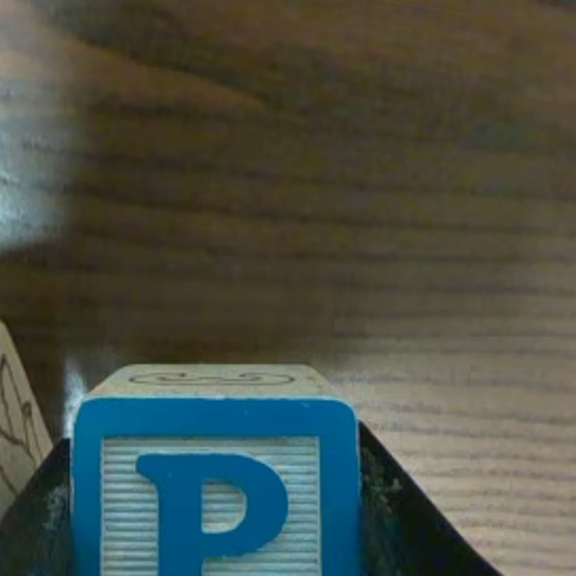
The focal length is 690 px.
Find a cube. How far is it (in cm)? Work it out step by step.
Pixel: (214, 445)
Edge pixels: (73, 495), (358, 495)
Apparent size = 358 - 73 = 285 px
Actual size ≈ 3.1 cm
Depth = focal length * actual size / apparent size = 690 * 3.1 / 285 = 7.5 cm
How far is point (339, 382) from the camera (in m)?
0.112
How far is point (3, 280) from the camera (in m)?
0.102
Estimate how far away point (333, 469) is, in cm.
7.5
